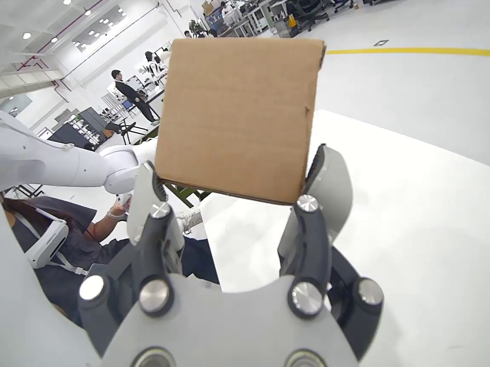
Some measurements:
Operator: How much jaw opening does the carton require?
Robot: 3.0 inches
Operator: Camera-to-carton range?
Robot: 3.9 inches
